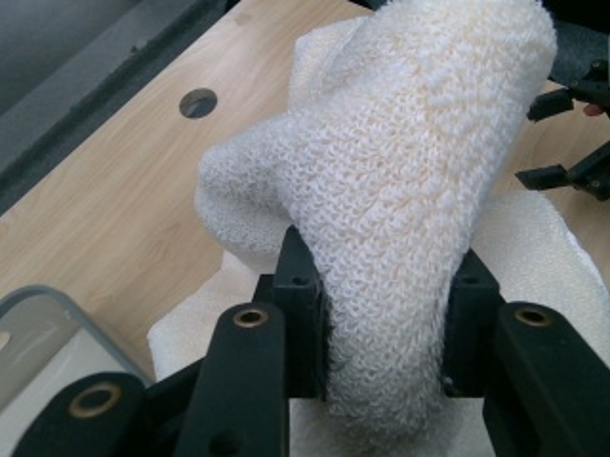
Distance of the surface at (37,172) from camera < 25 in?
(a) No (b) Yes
a
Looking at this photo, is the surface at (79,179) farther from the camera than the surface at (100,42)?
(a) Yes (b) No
b
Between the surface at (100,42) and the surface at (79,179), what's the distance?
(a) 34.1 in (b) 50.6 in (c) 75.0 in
b
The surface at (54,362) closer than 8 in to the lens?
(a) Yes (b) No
b
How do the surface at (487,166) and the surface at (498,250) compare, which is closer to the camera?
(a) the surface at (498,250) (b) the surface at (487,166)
b
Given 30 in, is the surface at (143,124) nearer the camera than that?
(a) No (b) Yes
b
